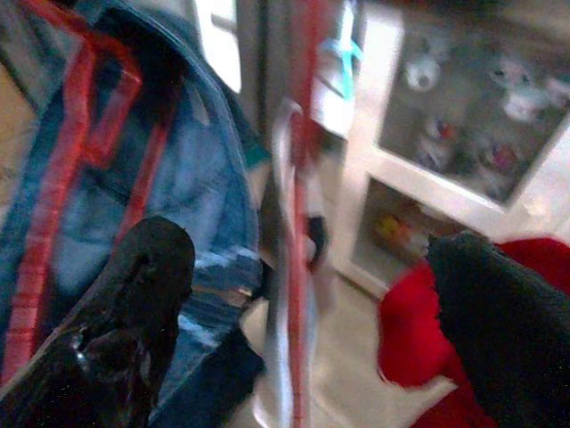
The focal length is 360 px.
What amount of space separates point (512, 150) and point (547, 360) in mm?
617

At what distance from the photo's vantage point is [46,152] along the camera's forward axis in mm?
236

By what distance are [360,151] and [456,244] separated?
27.80 inches

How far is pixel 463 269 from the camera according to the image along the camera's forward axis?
0.09 metres

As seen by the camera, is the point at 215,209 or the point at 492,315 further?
the point at 215,209

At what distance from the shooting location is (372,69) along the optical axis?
2.073ft

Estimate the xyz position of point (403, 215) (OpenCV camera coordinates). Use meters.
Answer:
(0.270, 0.009, 0.837)

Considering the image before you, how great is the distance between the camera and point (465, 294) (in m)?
0.09

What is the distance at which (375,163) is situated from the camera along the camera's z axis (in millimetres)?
771

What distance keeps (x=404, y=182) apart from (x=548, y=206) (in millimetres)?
284

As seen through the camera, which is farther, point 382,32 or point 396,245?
point 396,245

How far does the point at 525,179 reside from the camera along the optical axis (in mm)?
556

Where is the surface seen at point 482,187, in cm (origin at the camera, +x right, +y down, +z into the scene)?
(35.1, -4.3, 64.8)

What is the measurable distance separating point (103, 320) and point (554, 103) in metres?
0.63

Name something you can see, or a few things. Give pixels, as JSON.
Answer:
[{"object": "hanger", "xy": [81, 152]}]

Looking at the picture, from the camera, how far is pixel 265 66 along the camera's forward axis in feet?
3.38

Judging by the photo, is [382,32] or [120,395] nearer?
[120,395]

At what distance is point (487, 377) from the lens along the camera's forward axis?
77 mm
